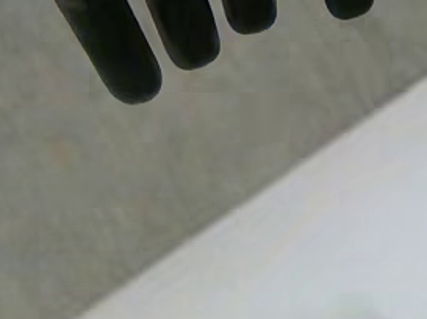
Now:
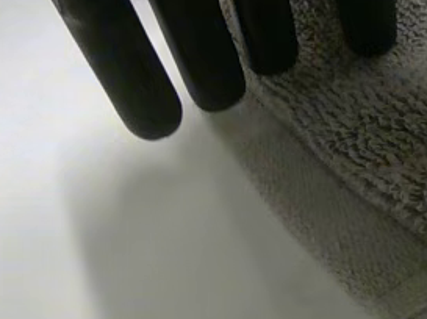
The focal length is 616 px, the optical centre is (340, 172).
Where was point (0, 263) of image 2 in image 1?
out of view
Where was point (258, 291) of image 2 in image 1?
out of view
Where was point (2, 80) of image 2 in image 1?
out of view
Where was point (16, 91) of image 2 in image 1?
out of view
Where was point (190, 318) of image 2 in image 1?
out of view
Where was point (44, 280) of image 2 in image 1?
out of view
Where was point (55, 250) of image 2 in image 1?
out of view
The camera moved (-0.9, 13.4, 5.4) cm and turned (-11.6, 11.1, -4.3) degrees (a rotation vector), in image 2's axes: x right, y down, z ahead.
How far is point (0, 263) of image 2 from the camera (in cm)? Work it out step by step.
Match in image 1: out of view, so can't triangulate
Estimated depth ≈ 16.2 cm
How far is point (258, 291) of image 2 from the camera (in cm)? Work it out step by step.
Match in image 1: out of view, so can't triangulate
Estimated depth ≈ 12.2 cm
